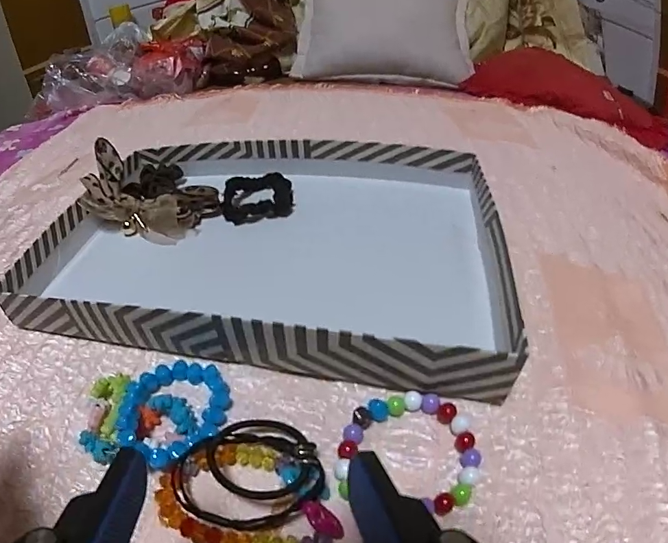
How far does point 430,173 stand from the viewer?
0.36 m

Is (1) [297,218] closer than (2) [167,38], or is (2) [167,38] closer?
(1) [297,218]

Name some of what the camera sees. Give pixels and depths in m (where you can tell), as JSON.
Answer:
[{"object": "blue bead bracelet", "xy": [180, 409]}, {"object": "rainbow bracelet", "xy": [228, 533]}, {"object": "multicolour bead bracelet", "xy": [420, 450]}, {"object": "striped tray", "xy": [263, 347], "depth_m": 0.198}]

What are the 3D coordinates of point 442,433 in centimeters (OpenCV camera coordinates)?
(5.4, 7.4, 18.5)

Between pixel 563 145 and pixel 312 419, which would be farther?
pixel 563 145

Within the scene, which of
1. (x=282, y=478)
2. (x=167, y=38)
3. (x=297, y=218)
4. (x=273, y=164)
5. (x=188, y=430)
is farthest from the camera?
(x=167, y=38)

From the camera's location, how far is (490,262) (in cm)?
26.0

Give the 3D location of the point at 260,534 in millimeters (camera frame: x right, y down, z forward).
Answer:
(-26, 104, 142)

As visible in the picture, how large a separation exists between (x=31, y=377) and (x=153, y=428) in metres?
0.10

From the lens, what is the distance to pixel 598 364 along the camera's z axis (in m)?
0.21

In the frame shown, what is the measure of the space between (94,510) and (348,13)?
104.7 centimetres

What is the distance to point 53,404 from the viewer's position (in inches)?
7.49

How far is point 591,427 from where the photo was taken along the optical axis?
182 millimetres

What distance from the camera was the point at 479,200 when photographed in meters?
0.31

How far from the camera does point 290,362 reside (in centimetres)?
20.2

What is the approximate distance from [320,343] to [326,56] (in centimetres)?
85.7

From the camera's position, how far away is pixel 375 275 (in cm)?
27.0

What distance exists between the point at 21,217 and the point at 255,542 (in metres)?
0.45
